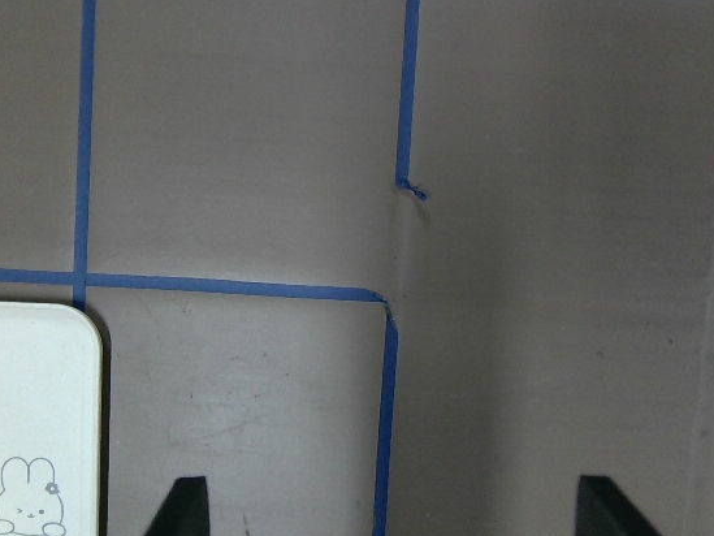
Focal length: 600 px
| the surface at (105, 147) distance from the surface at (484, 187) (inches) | 11 |
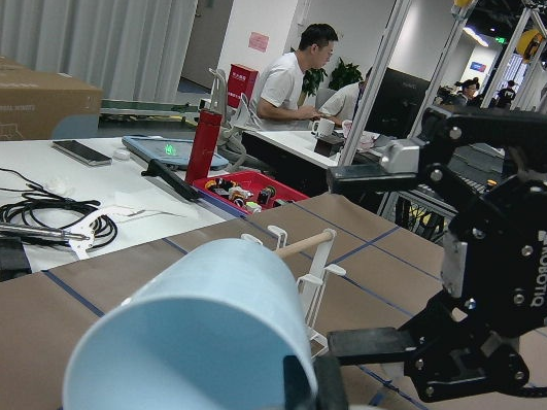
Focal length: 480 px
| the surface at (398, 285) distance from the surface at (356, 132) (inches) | 20 |
